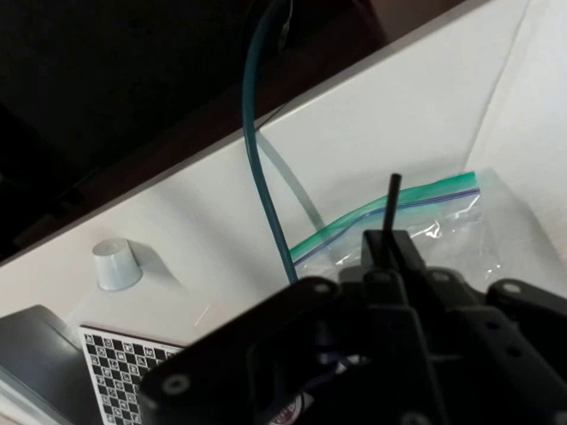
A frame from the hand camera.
- Given the surface at [402, 64] and the surface at [218, 297], return the one closer to the camera.
- the surface at [402, 64]
- Measure the straight-line distance from the surface at [402, 64] to the surface at [340, 139]. Answer in inches. Round it.
- roughly 3 inches
- Depth reading at the surface at [340, 139] (inches)? Round it.
- roughly 12 inches
- does the surface at [168, 29] sit further than 98 inches away from the lens
- nope
- What's the length of the vector from the surface at [218, 297] to the surface at [168, 29] (inches)? Round it.
- roughly 39 inches
- I need to know which is nearer the camera, the surface at [523, 159] or the surface at [103, 72].
- the surface at [523, 159]
- is the surface at [134, 194] further away than 12 inches from cam
- yep
